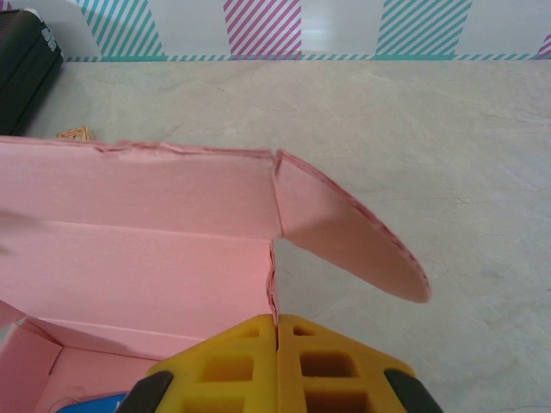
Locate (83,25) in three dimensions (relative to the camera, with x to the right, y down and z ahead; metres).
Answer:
(-0.229, -0.223, 0.409)

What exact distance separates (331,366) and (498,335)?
0.179 m

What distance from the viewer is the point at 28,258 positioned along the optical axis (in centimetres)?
12.6

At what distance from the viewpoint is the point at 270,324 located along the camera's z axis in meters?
0.083

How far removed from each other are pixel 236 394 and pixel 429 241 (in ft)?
0.705

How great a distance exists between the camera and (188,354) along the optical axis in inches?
2.74

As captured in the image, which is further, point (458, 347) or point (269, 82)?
point (269, 82)

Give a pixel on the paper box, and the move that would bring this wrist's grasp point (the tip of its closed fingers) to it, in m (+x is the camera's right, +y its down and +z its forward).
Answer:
(138, 232), offset (-0.040, -0.028, 0.005)

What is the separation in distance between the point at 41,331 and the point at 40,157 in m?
0.159

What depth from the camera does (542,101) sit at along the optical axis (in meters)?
0.315

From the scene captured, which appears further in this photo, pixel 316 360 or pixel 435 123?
pixel 435 123

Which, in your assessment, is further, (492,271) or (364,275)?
(492,271)

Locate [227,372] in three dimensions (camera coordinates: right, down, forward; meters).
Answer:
(-0.009, 0.035, 0.072)

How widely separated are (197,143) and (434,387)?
0.858 ft

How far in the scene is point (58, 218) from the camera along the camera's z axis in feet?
0.327

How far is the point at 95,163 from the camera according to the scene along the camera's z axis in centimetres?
7.6

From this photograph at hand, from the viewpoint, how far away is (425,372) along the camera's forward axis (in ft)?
0.620

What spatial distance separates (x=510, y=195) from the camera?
0.255 m
